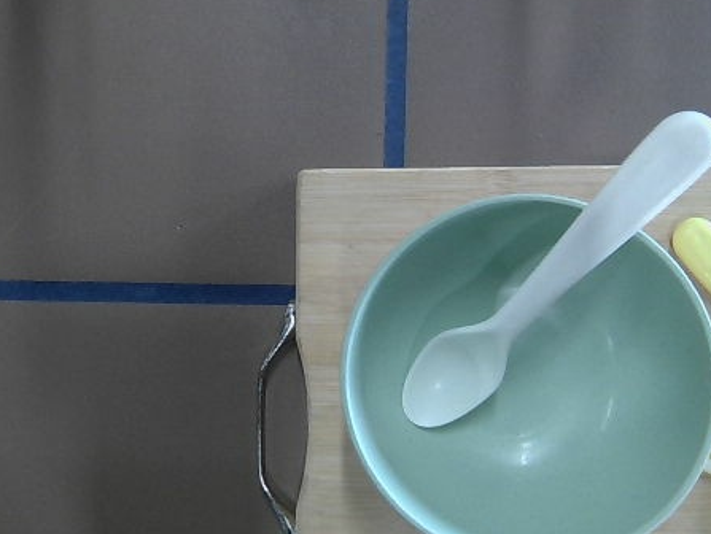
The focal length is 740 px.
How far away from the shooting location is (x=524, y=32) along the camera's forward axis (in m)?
0.367

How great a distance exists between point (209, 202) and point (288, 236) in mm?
43

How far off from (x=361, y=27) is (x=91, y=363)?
8.38 inches

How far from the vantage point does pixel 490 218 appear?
28.4cm

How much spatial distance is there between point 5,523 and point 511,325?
0.261 meters

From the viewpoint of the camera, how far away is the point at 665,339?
0.288 metres

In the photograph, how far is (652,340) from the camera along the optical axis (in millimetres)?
292

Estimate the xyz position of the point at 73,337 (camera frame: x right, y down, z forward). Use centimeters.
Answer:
(-13.9, 3.5, 35.6)

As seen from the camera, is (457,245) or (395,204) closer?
(457,245)

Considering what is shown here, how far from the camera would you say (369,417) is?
0.289 m

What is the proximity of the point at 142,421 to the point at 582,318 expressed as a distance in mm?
210

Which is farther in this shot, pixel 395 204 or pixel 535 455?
pixel 395 204

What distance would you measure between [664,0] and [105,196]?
0.290 metres

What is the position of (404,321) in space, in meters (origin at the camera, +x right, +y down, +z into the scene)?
(0.021, 0.023, 0.311)

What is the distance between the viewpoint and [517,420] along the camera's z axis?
1.048ft

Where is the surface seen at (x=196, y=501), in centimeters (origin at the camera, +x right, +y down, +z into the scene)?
(-7.7, 11.4, 35.2)

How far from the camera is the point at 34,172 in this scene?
0.360m

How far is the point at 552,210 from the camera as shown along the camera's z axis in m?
0.279

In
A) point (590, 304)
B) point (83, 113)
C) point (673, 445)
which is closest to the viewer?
point (673, 445)

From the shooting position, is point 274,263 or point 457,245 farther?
point 274,263

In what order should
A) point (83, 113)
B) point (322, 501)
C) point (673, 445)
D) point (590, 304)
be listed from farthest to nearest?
point (83, 113) > point (322, 501) > point (590, 304) > point (673, 445)

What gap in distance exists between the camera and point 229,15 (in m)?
0.366

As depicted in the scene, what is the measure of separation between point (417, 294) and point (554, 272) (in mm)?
57
